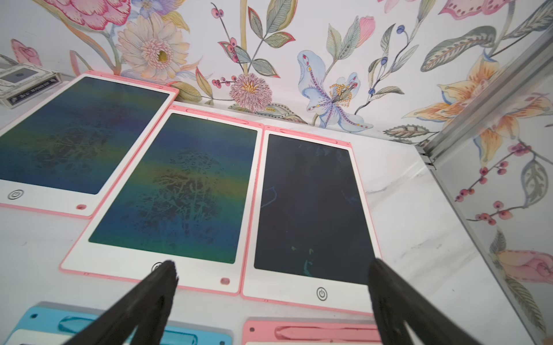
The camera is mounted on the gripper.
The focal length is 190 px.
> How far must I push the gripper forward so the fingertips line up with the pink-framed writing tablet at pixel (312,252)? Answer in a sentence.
Looking down the gripper's axis, the fingertips are behind the pink-framed writing tablet at pixel (312,252) by 122 mm.
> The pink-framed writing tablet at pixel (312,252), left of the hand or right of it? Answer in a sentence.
The lateral correction needed for the pink-framed writing tablet at pixel (312,252) is to the right.
